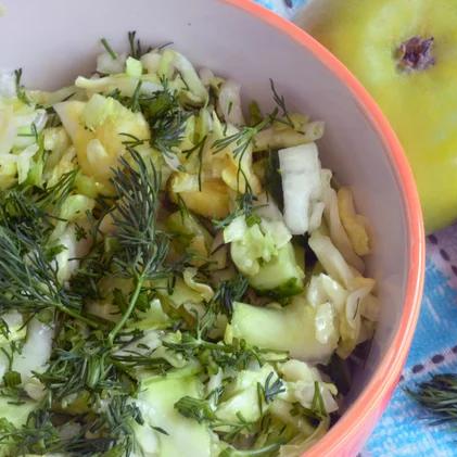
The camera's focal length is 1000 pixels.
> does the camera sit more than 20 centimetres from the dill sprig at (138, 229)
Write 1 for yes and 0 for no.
1
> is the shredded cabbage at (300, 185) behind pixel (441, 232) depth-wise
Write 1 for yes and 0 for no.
0
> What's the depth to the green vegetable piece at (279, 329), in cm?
The camera is 30.5 centimetres from the green vegetable piece at (279, 329).
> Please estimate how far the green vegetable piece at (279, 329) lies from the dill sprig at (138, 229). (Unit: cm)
5.2 centimetres or so.
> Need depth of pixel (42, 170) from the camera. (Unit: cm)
Pixel (42, 170) sits about 31.1 centimetres away.
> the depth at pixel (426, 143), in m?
0.359 metres or so.
